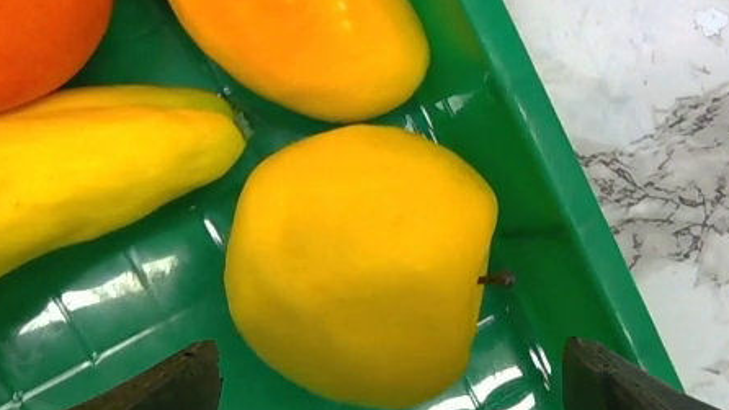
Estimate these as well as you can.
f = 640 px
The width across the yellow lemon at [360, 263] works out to 6 cm.
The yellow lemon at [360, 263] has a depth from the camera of 15 cm.
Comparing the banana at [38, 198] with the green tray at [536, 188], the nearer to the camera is the banana.
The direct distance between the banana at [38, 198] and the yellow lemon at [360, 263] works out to 7 cm.
